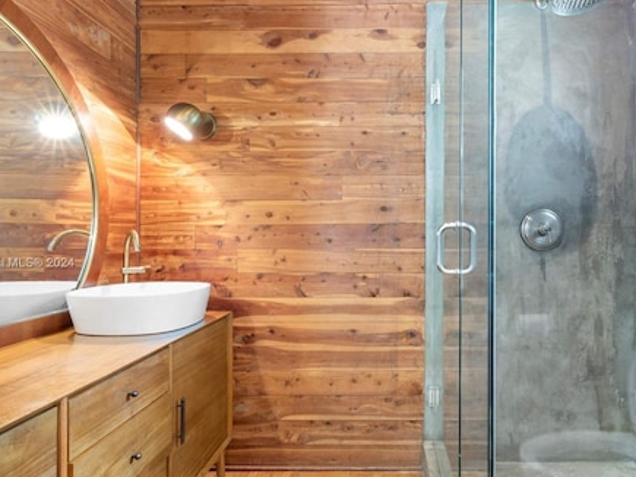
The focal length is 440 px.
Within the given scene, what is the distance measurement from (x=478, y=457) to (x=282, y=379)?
1.05 meters

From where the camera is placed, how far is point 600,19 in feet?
6.16

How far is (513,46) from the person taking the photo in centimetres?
177

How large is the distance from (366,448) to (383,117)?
62.8 inches

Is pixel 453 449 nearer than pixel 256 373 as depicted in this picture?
Yes

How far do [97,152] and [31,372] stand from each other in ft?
3.55

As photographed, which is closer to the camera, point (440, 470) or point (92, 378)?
point (92, 378)

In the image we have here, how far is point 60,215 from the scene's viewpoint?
1.72 m

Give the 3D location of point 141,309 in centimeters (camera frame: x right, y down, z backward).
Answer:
(-58, 24, -151)

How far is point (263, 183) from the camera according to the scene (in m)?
2.19

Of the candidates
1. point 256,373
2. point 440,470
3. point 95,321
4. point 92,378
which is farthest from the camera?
point 256,373

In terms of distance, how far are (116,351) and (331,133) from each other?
4.43 feet

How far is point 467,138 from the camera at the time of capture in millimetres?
1640

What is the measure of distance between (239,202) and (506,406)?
1.51m

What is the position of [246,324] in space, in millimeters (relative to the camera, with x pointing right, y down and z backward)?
(-341, 420, -2173)

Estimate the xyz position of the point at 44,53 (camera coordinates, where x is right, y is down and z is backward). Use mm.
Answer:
(-941, -638, -1673)

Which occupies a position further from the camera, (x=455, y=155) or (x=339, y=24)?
(x=339, y=24)

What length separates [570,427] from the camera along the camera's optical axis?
6.05ft

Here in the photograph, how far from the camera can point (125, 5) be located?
7.23ft

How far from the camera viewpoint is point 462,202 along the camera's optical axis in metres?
1.72

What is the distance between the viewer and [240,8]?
2.24 meters

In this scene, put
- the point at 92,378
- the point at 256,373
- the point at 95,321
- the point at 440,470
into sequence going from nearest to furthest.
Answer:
the point at 92,378, the point at 95,321, the point at 440,470, the point at 256,373

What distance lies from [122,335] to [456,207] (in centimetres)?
133
